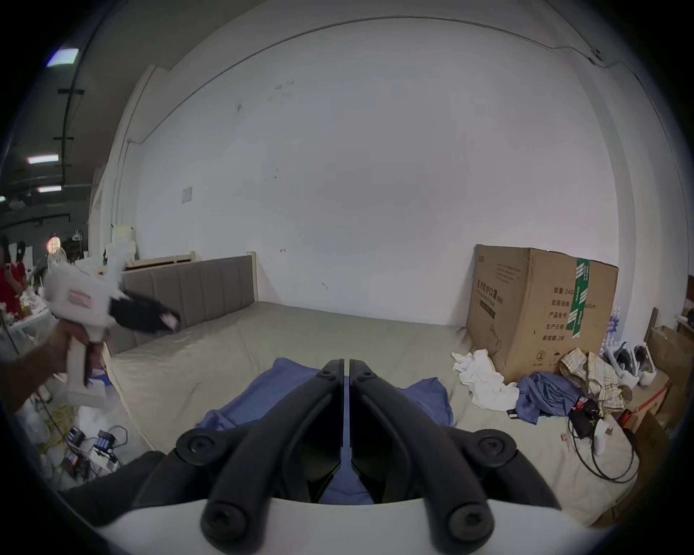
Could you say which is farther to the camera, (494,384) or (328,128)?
(328,128)

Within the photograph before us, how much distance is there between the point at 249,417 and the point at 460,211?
133.6 cm

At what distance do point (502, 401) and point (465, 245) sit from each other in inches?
34.07

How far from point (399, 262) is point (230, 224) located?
1.41 metres

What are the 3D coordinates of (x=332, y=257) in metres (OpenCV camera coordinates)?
(-0.092, -0.134, 1.316)

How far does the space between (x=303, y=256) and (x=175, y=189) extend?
6.843 ft

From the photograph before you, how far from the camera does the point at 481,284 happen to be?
2.967 feet

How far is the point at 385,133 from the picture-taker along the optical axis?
3.540 ft

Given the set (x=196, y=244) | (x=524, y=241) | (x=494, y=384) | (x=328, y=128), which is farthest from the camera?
(x=196, y=244)

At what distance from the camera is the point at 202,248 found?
1.71 metres

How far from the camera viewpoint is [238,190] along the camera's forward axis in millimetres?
1477

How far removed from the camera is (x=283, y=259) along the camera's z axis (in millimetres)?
1432

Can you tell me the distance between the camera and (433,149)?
1.01 meters

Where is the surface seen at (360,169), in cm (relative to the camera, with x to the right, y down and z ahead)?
(8.7, -68.0, 116.8)

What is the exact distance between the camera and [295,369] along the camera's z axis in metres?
0.68

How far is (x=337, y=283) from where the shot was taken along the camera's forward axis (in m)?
1.33

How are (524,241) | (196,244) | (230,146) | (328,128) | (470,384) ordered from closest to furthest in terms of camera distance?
(470,384) → (524,241) → (328,128) → (230,146) → (196,244)

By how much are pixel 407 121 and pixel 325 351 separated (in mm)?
1398

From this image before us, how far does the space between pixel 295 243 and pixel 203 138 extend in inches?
70.30

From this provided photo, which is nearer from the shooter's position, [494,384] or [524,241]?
[494,384]

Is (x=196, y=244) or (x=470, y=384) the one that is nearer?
(x=470, y=384)

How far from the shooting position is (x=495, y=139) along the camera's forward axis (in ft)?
2.82

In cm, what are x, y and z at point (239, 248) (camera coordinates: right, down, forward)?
(-89.7, -24.5, 155.0)
